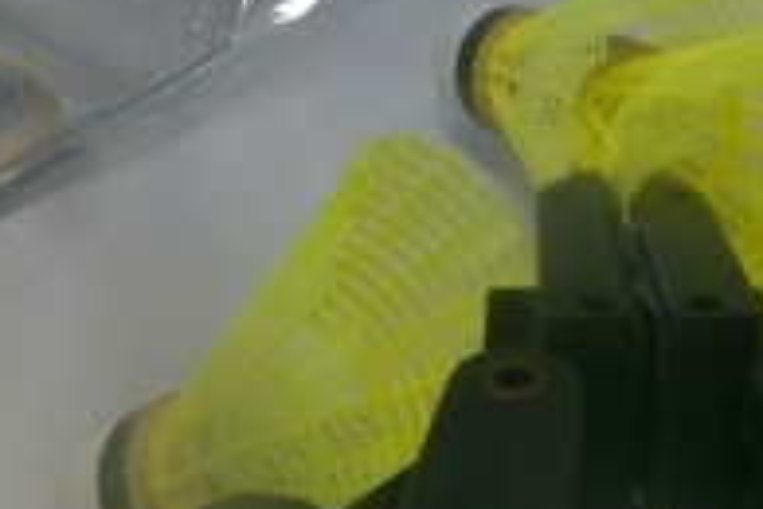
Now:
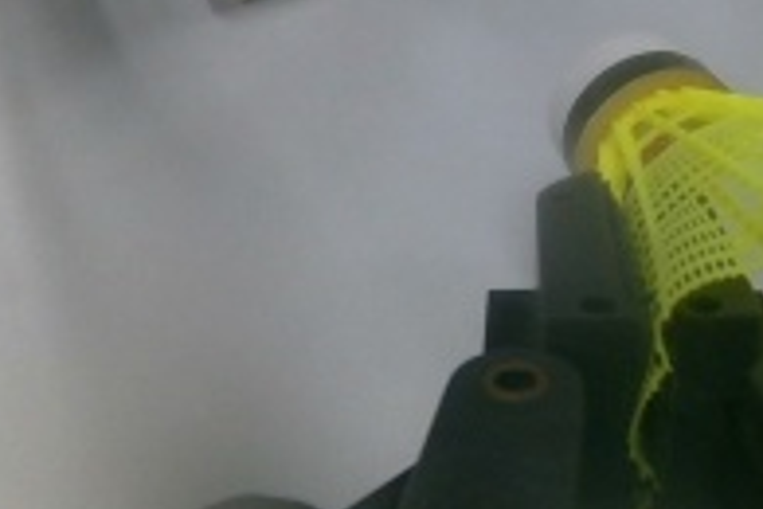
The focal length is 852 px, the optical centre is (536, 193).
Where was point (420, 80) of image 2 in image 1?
[30, 348]
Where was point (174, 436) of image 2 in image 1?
out of view
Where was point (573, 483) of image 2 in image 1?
on the gripper
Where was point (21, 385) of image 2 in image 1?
out of view
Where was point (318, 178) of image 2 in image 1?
out of view
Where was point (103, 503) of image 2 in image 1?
out of view
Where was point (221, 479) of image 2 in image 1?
out of view
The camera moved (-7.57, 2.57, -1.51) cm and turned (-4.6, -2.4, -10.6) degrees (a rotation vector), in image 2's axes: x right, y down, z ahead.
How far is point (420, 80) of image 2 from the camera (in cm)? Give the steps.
Match in image 1: (30, 348)
Lens distortion: small
Corrected for the turn = (30, 348) rotated by (4.6, 2.4, 10.6) degrees = (67, 187)
Disparity in x = 67 - 420 = -353 px
Pixels from centre = 67 - 536 = -469 px
Depth = (focal length × move right - pixels from centre × move ahead) / disparity = (852 × (-7.57) - (-469) × (-1.51)) / (-353) = (-6449.64 - 708.19) / (-353) = -7157.83 / (-353) = 20.3 cm
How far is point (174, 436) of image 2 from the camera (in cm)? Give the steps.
Match in image 1: out of view, so can't triangulate
Depth ≈ 15.5 cm
